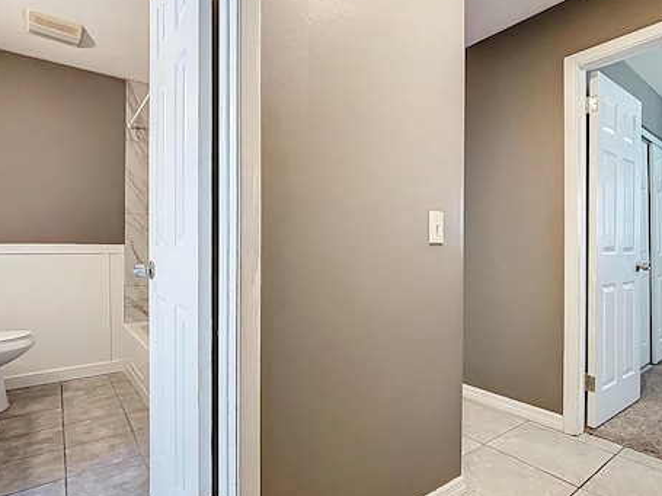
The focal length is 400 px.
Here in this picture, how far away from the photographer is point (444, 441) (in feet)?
5.03

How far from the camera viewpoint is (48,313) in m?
3.01

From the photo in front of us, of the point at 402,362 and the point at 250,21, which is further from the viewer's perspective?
the point at 402,362

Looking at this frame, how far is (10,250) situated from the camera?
2908 mm

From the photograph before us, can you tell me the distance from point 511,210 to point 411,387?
1.46 metres

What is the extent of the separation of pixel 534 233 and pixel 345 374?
160cm

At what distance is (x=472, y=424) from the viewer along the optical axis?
225 cm

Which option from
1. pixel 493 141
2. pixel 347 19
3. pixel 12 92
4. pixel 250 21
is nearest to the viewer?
pixel 250 21

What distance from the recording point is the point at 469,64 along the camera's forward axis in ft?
8.66

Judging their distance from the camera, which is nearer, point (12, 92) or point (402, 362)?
point (402, 362)

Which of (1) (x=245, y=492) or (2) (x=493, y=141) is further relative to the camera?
(2) (x=493, y=141)

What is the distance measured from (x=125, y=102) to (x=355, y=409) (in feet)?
10.7

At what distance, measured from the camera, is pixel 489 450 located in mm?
1958

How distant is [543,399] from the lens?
222 centimetres

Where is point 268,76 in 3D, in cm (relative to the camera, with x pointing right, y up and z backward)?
(-16, 46, -108)

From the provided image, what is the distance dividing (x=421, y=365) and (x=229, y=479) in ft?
2.40

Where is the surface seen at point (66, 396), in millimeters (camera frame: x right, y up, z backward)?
(-1749, -983, -2733)

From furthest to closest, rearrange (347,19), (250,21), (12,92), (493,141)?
(12,92), (493,141), (347,19), (250,21)

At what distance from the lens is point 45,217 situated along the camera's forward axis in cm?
306

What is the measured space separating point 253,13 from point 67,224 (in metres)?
2.81

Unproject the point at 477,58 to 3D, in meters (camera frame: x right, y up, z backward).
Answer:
(0.96, 1.23, -2.59)

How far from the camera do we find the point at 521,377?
233 cm

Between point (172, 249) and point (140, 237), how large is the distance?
95.0 inches
